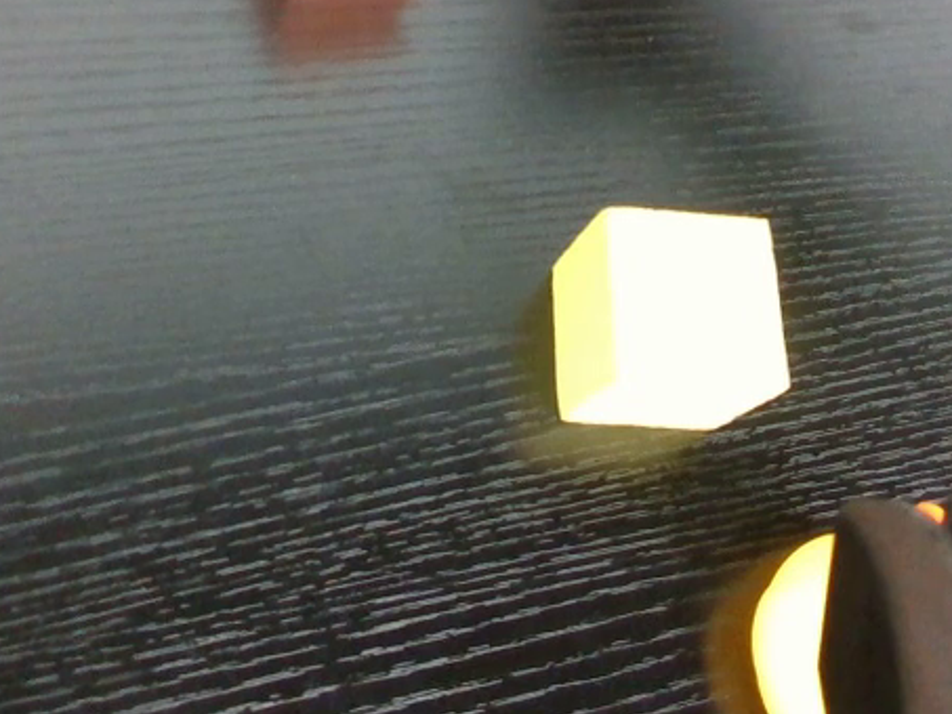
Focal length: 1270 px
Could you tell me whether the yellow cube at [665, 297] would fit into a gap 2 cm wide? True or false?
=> False.
